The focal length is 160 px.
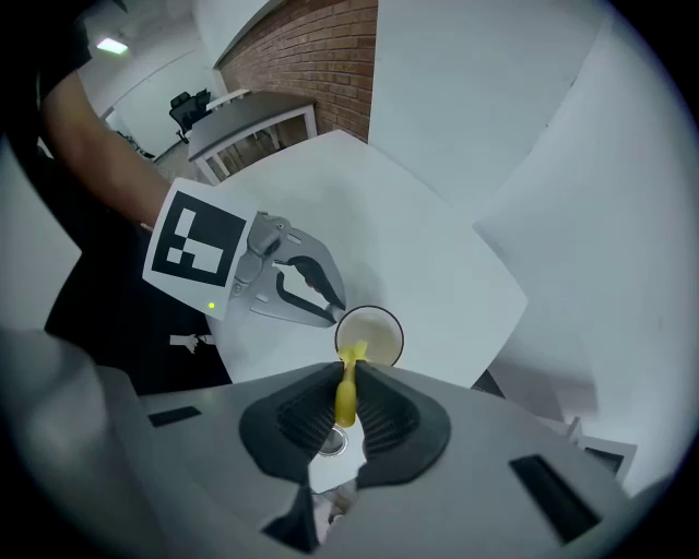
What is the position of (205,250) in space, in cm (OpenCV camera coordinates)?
(-9.6, -1.9, 8.8)

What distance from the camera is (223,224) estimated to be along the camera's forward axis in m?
0.092

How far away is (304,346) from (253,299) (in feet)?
0.505

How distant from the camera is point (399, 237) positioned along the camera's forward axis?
1.072ft

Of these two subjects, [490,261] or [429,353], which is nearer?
[429,353]

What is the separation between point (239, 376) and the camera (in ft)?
0.793

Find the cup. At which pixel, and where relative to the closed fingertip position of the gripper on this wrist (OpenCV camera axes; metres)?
(371, 334), offset (0.033, 0.015, 0.087)

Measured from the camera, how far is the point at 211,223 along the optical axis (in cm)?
8.7

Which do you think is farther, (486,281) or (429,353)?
(486,281)

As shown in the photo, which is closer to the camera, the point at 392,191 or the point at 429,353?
the point at 429,353

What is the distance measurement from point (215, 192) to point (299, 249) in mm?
94

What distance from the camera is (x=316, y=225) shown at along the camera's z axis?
0.335m

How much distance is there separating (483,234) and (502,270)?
10.0cm

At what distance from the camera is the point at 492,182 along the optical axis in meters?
0.242

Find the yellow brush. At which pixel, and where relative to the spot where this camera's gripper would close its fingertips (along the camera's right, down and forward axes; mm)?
[345,399], offset (4, 25, -13)

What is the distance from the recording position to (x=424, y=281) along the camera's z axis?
0.978 ft

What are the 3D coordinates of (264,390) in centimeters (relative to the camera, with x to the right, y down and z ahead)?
(-3.9, 5.0, 6.1)

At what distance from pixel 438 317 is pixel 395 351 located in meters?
0.148

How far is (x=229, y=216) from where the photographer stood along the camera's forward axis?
94 mm
